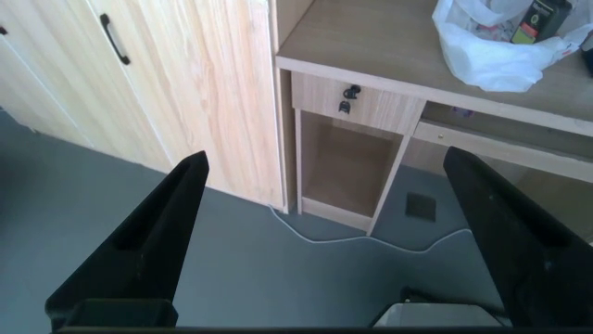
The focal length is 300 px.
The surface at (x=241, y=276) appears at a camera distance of 103.8 centimetres.
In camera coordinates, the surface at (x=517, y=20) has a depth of 67.6 centimetres.
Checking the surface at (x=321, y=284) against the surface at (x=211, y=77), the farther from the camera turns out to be the surface at (x=321, y=284).
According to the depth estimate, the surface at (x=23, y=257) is 104.9 centimetres from the camera.
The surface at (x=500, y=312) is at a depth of 98.2 centimetres.
